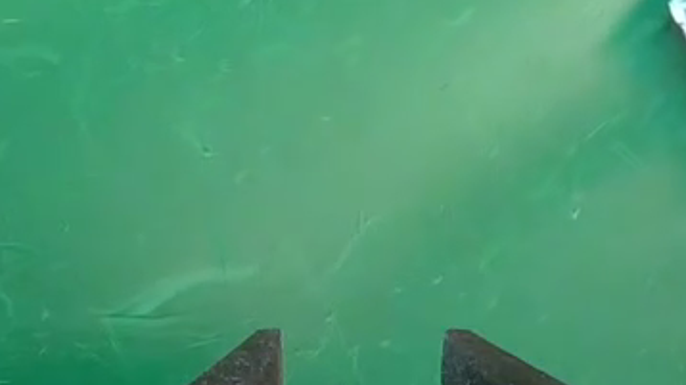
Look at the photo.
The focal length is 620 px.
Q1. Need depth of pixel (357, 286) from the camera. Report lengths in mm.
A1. 178

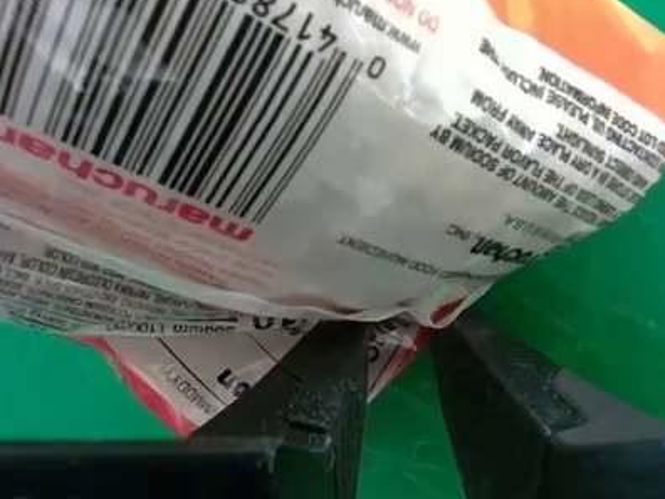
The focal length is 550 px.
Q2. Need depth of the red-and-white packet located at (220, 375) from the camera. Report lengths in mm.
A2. 96

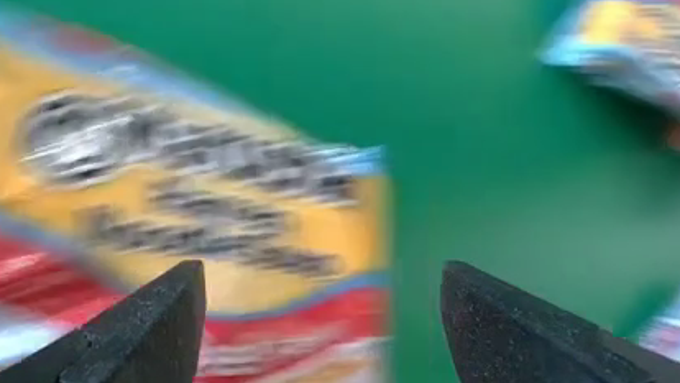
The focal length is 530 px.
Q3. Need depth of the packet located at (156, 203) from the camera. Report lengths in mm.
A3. 148

